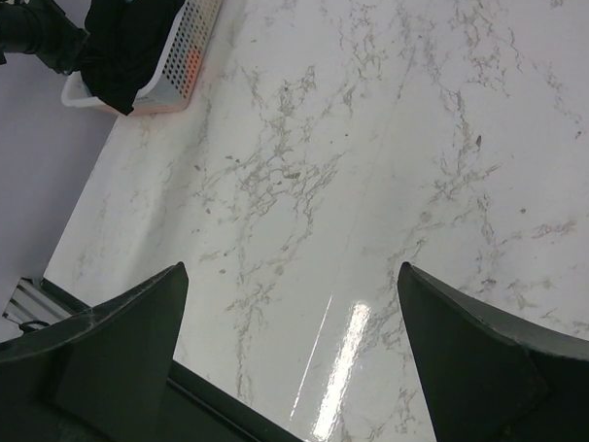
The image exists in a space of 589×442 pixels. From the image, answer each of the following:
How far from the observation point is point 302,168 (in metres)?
0.533

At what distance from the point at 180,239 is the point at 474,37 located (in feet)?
1.640

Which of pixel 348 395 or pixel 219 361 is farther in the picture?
pixel 219 361

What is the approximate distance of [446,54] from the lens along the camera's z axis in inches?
19.12

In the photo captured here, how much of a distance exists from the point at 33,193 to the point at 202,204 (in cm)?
40.8

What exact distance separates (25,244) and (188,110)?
43.7 cm

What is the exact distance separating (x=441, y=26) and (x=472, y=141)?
0.181 m

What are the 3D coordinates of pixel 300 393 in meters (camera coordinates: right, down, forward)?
(0.007, 0.199, 0.435)

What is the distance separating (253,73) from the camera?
0.643 m

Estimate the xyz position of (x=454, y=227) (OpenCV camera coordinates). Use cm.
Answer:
(17.5, 0.8, 41.5)

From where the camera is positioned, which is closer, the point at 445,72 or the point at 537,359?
the point at 537,359

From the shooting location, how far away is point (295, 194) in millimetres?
525

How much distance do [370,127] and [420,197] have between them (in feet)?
0.404

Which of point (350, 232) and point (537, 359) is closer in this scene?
point (537, 359)

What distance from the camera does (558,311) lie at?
1.144 ft

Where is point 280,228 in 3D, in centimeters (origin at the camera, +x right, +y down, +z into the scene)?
(-1.9, 1.1, 51.9)

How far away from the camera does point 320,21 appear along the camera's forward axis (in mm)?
609

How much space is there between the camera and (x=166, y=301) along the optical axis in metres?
0.129

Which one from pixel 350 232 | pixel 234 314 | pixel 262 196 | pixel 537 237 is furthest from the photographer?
pixel 262 196

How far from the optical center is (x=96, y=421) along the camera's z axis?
0.274ft

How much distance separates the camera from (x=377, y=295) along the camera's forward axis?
0.430m

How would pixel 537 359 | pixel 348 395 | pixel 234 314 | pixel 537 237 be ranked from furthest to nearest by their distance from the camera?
pixel 234 314
pixel 348 395
pixel 537 237
pixel 537 359

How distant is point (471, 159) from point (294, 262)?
0.801ft
